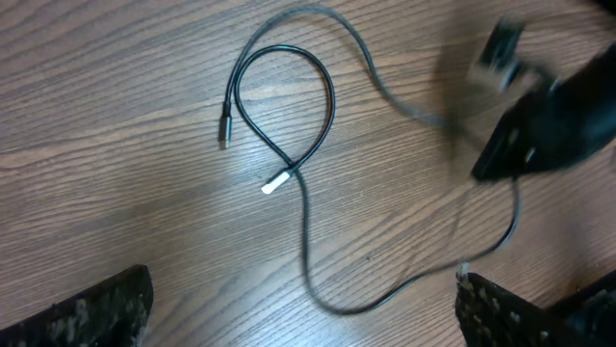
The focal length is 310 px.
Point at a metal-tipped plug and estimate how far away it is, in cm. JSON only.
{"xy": [283, 176], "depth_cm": 30.4}
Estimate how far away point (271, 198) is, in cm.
30.4
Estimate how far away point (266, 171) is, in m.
0.302
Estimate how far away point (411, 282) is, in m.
0.352
